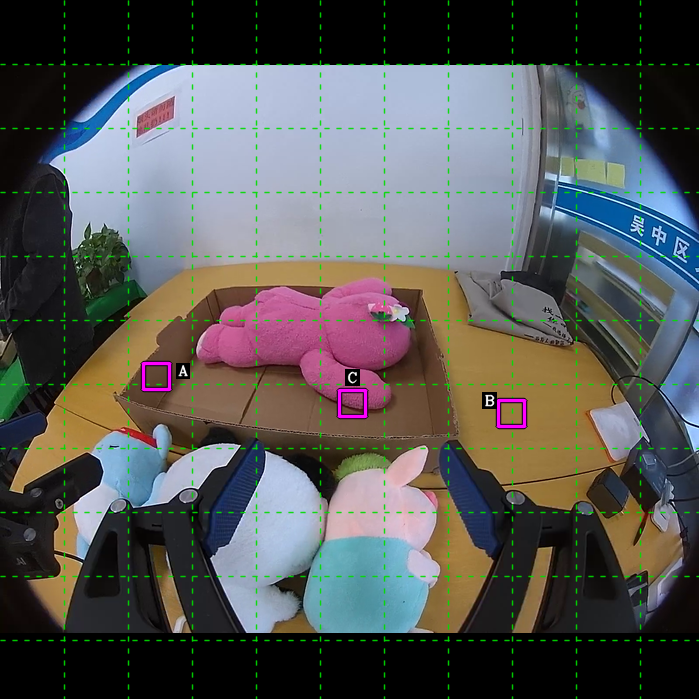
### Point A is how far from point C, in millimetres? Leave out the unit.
328

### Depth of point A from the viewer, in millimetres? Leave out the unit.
362

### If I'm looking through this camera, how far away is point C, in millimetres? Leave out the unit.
364

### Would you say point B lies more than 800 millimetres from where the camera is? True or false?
false

